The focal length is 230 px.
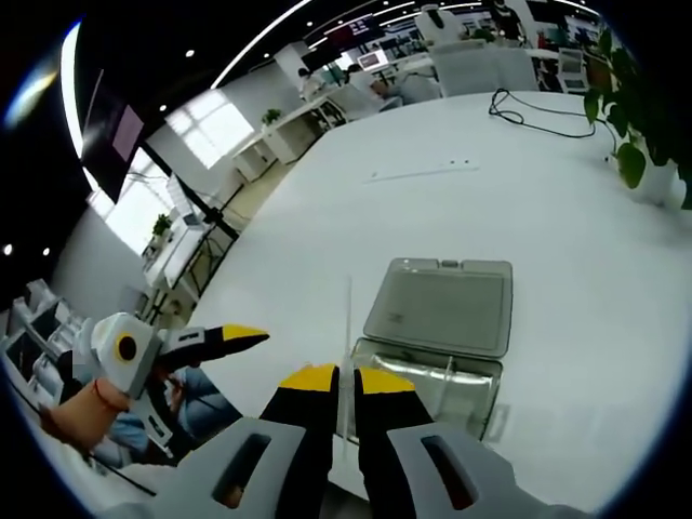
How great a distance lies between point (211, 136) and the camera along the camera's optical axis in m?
3.820

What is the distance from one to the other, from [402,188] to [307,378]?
436 mm

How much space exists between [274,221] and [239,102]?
5651mm

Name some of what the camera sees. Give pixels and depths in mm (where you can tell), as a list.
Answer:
- box [437,347]: 208 mm
- divider [347,314]

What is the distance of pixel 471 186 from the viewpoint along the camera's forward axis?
35.5 centimetres

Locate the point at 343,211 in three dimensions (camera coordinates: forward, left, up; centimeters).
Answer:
(50.2, 0.7, 11.9)

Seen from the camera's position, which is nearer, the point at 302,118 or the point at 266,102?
the point at 302,118

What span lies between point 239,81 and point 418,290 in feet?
21.401

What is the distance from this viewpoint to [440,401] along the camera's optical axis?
0.198 metres

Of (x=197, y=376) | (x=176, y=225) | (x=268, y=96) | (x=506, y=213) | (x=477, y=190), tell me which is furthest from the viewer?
(x=268, y=96)

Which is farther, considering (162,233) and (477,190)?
(162,233)

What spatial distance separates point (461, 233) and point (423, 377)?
0.215 m

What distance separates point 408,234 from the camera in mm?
366

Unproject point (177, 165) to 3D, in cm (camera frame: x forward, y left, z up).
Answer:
(342.9, 345.8, 202.9)

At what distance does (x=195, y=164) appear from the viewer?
3.703 metres

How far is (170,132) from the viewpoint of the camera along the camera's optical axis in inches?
122.53

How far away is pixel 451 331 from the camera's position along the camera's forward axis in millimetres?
218

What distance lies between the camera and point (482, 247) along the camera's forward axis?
0.919 ft
